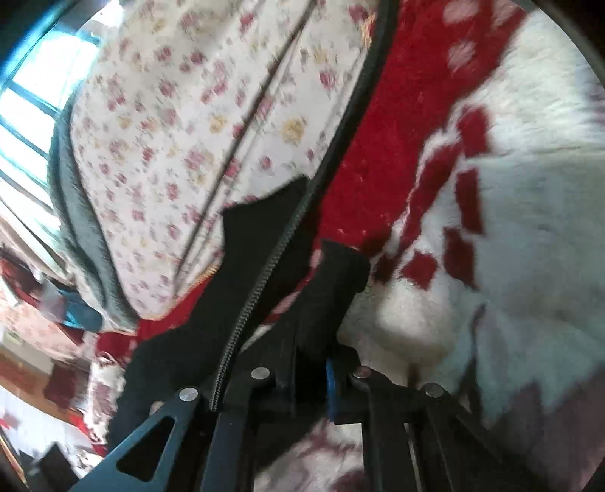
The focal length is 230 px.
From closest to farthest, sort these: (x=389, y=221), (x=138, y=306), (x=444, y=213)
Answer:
1. (x=444, y=213)
2. (x=389, y=221)
3. (x=138, y=306)

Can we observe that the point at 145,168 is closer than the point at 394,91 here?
No

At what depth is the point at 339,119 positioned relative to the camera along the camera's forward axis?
7.25 inches

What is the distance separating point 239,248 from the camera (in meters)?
0.229

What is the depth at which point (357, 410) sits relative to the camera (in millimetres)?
66

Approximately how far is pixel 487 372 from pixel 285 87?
0.260 metres

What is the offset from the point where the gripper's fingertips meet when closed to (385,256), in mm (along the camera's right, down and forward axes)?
(52, -44, 16)

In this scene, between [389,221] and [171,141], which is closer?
[389,221]

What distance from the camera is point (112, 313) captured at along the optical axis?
0.561 metres

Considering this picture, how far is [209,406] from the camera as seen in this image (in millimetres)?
65

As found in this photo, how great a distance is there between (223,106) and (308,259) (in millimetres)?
200

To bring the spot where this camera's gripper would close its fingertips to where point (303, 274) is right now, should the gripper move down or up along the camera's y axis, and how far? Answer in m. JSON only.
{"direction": "up", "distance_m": 0.032}

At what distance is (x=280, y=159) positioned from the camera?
220 millimetres

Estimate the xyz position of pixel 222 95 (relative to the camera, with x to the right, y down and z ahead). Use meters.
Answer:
(-0.095, -0.200, 0.203)

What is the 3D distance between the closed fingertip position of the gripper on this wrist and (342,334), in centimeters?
2.1

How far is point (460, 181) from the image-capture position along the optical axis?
0.079 m

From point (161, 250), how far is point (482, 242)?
412 millimetres

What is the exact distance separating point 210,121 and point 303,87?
0.398 ft

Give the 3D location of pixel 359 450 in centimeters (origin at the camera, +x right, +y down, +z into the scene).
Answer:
(2.6, 8.6, 8.3)

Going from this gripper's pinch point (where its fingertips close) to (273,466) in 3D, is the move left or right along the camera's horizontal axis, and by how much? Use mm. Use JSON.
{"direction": "left", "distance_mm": 19}

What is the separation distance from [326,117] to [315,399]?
222 mm

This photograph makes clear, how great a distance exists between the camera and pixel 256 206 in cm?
24.1

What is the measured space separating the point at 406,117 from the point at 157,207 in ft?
1.151

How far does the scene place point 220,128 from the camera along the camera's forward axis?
218mm

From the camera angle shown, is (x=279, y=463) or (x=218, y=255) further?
(x=218, y=255)

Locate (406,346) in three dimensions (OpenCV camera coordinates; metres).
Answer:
(0.051, 0.039, 0.103)

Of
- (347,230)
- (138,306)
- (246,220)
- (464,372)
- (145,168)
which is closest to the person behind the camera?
(464,372)
